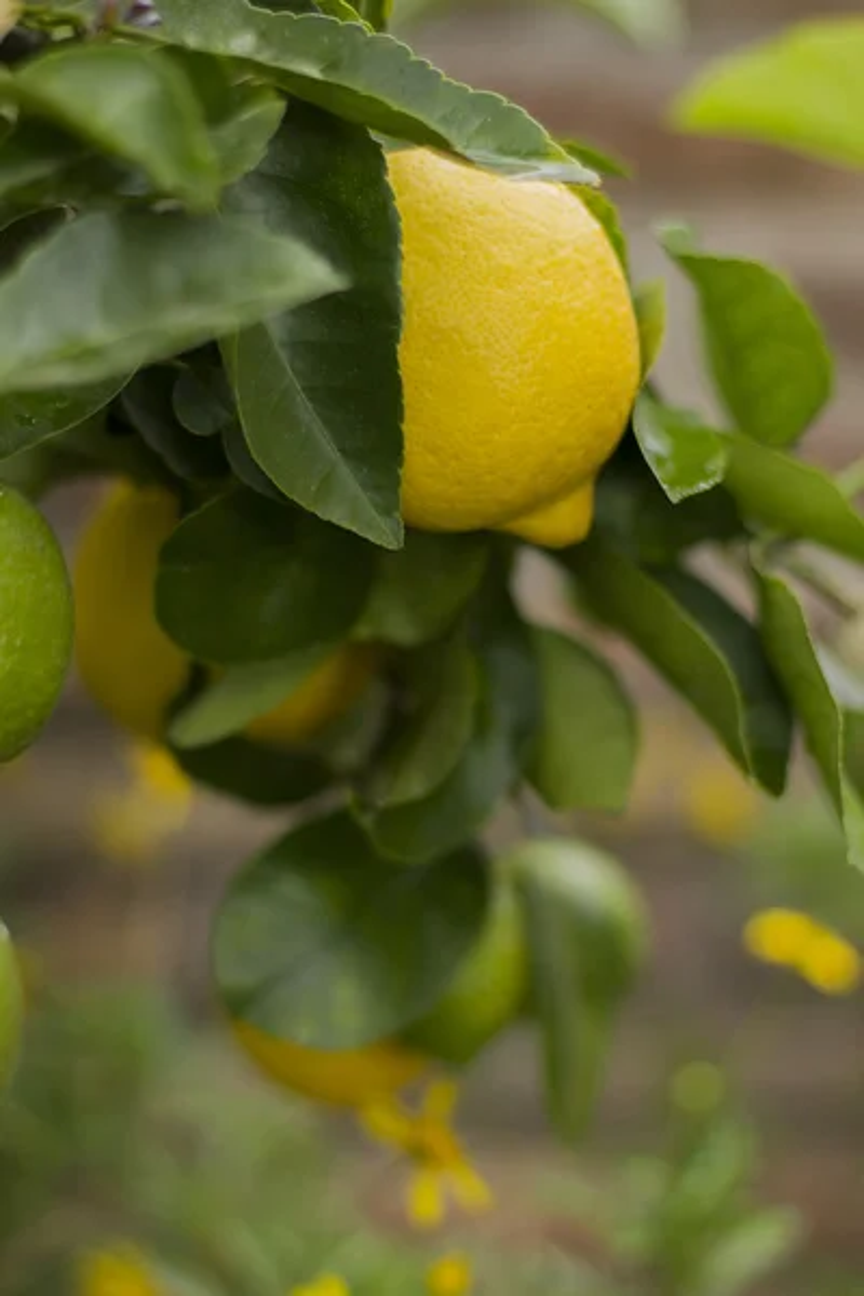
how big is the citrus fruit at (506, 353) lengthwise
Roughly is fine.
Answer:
Measured end to end, the citrus fruit at (506, 353) is approximately 7 cm.
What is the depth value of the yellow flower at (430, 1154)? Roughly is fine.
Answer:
The camera's distance to the yellow flower at (430, 1154) comes out to 67 cm.
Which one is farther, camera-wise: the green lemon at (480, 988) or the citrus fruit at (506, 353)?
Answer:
Of the green lemon at (480, 988) and the citrus fruit at (506, 353), the more distant from the viewpoint is the green lemon.
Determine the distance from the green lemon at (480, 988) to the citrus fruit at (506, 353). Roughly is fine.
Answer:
From the green lemon at (480, 988) to the citrus fruit at (506, 353) it is 21 cm.
